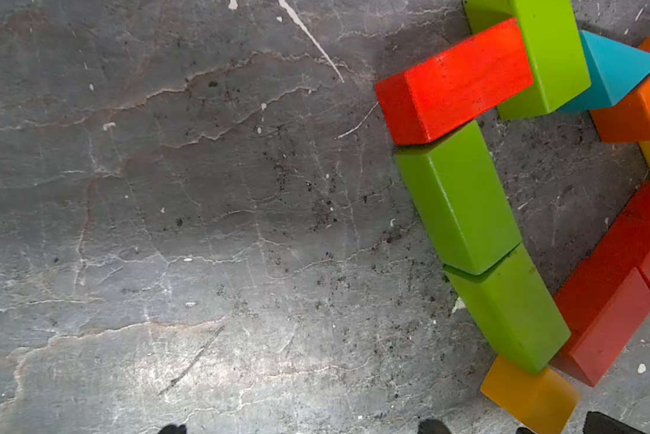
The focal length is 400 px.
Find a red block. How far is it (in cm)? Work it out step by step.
Pixel: (446, 90)
Opposite edges: (441, 53), (473, 118)
Apparent span = sqrt((473 - 441)^2 + (118 - 53)^2) = 72 px
Actual span ≈ 2.9 cm
Distance = focal length * actual span / apparent span = 400 * 2.9 / 72 = 16.1 cm
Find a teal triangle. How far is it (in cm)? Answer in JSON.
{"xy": [618, 63], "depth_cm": 18.9}
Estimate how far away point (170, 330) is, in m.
0.172
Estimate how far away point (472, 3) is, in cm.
18.5
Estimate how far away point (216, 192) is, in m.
0.170
